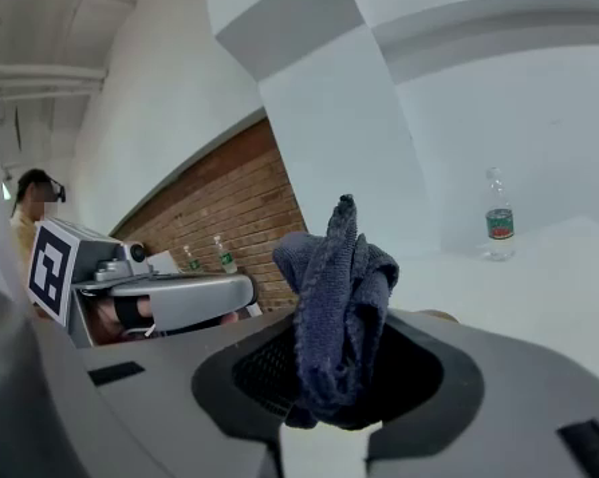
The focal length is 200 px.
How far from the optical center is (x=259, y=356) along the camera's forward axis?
7.2 cm

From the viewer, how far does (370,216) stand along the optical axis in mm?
612

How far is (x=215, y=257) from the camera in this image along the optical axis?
142.6cm

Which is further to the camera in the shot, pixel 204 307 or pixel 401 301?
pixel 401 301

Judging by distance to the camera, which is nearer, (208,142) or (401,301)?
(401,301)

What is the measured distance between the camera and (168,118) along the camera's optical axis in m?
1.030

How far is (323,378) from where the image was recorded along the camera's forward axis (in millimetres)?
74

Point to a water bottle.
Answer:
[497,216]

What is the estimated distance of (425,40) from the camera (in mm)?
441

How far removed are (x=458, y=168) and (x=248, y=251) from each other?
1158 mm

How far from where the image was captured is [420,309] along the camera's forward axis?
37.8cm

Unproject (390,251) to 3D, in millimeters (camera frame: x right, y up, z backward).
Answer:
(294, -46, -620)

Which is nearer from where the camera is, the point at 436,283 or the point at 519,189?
the point at 436,283

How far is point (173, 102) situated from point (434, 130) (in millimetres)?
1381

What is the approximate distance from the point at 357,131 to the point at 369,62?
0.222 metres

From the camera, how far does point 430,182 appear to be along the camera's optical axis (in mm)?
633

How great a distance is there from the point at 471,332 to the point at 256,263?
4.044 ft

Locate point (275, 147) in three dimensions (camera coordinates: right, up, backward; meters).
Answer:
(-0.126, 0.432, -0.919)
